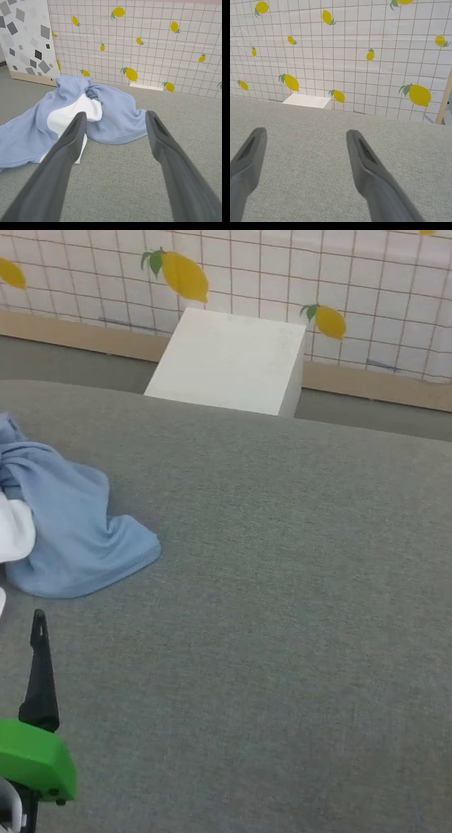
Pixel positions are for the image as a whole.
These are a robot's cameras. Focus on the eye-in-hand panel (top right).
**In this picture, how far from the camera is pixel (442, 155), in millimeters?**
Approximately 331 millimeters.

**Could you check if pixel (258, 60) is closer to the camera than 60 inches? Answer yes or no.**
Yes.

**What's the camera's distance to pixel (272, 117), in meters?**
Approximately 0.420 meters.

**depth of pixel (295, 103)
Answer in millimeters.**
Approximately 968 millimeters.

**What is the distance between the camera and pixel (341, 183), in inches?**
Approximately 10.6 inches.

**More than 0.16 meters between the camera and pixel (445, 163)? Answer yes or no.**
Yes.

